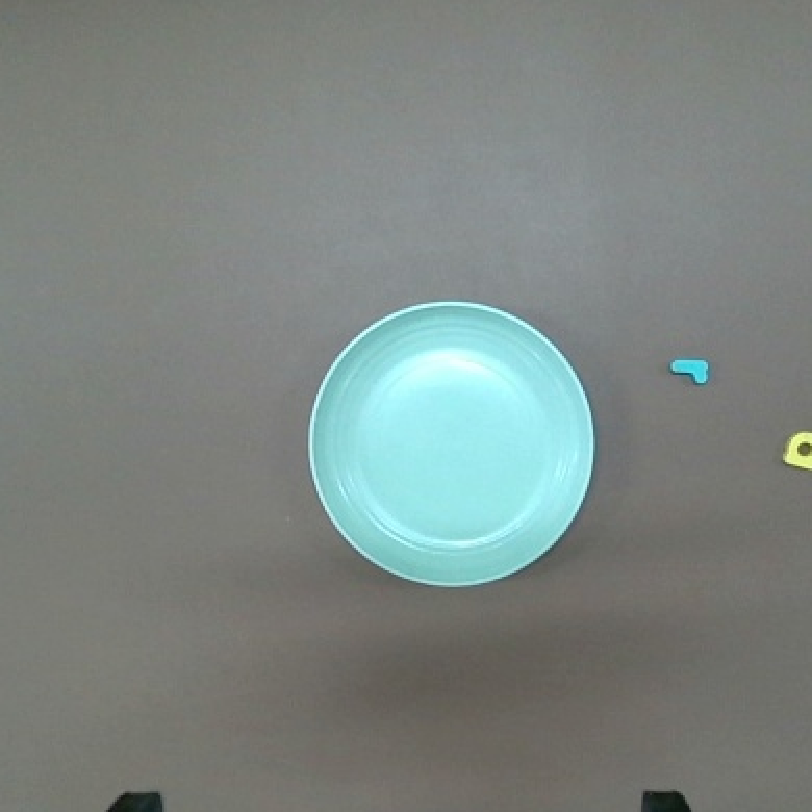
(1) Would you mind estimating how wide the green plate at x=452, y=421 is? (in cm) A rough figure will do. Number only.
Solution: 19
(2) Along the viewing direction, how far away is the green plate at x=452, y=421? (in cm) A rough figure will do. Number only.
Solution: 57
